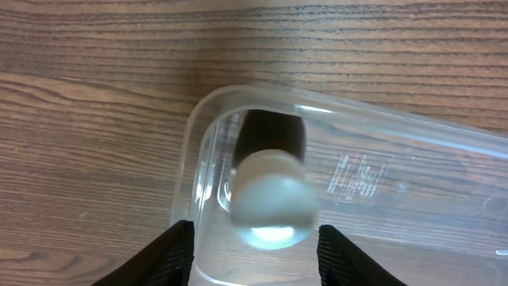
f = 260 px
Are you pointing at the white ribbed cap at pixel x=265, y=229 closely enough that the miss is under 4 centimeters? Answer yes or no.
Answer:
yes
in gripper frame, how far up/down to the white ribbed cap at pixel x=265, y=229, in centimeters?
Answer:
The gripper should go 2.6 centimeters down.
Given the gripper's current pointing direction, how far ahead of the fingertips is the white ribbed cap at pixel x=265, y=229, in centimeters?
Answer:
About 3.0 centimeters along the axis.
